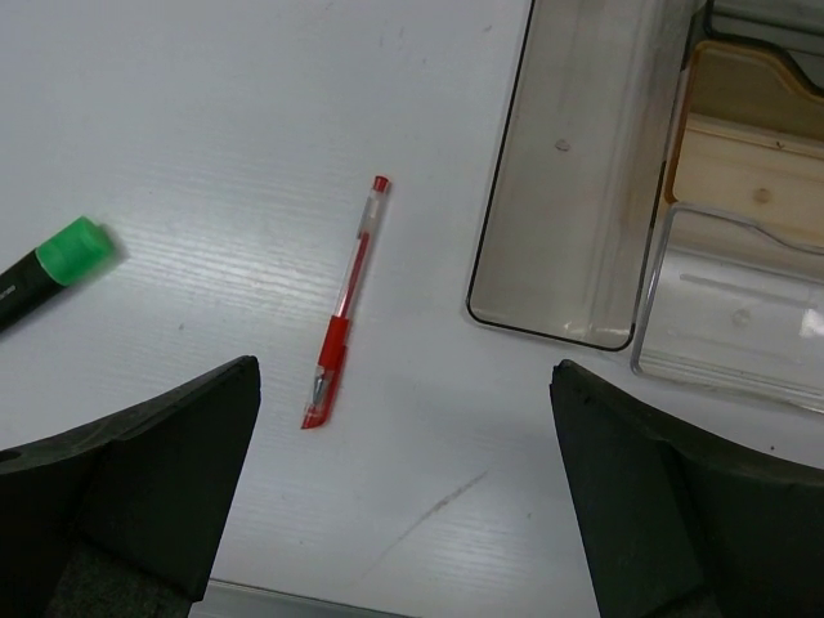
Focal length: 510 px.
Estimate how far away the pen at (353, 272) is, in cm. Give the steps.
True size ≈ 14.8 cm
Edges: (314, 428), (378, 176)
Apparent size = sqrt((378 - 314)^2 + (428 - 176)^2) = 260 px
Distance from the camera = focal length * true size / apparent size = 510 * 14.8 / 260 = 29.0 cm
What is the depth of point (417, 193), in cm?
29.4
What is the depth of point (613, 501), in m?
0.100
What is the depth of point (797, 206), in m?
0.290
